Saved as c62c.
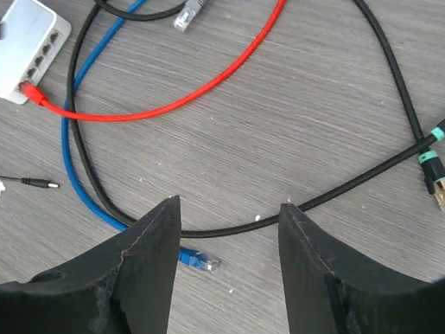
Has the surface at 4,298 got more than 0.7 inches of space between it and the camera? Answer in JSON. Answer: {"estimate": true}
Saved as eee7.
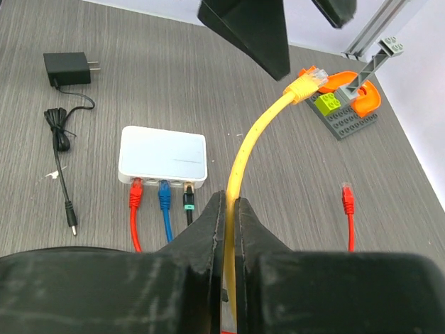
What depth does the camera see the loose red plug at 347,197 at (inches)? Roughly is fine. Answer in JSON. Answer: {"estimate_in": 17}
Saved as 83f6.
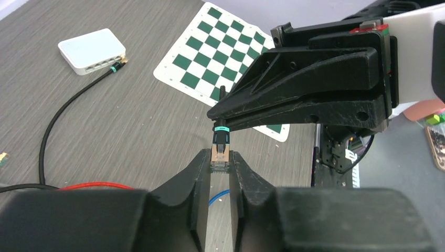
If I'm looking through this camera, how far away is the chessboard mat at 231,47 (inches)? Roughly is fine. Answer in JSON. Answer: {"estimate_in": 24}
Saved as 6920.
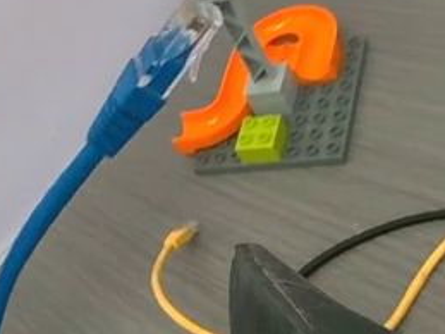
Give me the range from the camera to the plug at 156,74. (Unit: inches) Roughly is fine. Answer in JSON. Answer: {"estimate_in": 7}
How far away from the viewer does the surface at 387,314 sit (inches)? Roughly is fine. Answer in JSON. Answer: {"estimate_in": 19}
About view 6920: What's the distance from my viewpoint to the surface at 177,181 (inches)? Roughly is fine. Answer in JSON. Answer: {"estimate_in": 25}
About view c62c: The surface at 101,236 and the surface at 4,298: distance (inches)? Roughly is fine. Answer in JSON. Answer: {"estimate_in": 13}
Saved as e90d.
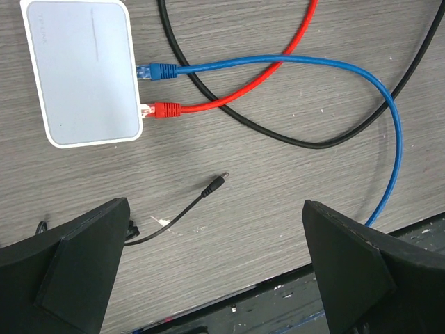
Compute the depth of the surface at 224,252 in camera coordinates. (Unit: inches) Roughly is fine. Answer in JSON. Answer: {"estimate_in": 12}
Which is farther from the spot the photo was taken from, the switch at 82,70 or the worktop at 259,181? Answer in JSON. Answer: {"estimate": "worktop"}
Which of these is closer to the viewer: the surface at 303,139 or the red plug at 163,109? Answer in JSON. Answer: {"estimate": "red plug at 163,109"}
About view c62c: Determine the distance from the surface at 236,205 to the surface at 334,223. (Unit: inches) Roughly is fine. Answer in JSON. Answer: {"estimate_in": 3}
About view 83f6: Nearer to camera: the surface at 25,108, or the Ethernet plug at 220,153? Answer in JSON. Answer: {"estimate": "Ethernet plug at 220,153"}
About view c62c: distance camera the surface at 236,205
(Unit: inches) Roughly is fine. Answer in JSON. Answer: {"estimate_in": 12}
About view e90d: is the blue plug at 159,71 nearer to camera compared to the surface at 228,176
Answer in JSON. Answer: {"estimate": true}
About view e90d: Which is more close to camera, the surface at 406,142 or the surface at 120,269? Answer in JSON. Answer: {"estimate": "surface at 120,269"}
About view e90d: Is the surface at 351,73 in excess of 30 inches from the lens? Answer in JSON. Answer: {"estimate": false}
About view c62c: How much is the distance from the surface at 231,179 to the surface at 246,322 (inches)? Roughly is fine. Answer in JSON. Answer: {"estimate_in": 5}
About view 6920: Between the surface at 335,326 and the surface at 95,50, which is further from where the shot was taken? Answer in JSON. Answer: {"estimate": "surface at 95,50"}
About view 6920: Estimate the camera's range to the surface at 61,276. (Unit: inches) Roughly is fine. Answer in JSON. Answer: {"estimate_in": 25}
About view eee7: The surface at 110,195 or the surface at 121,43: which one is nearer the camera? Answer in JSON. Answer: {"estimate": "surface at 110,195"}
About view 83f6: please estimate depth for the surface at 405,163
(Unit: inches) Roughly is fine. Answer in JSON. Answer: {"estimate_in": 25}
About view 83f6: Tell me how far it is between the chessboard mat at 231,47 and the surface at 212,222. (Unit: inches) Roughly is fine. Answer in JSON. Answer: {"estimate_in": 17}
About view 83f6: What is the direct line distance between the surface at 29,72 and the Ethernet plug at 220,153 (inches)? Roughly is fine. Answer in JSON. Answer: {"estimate_in": 18}
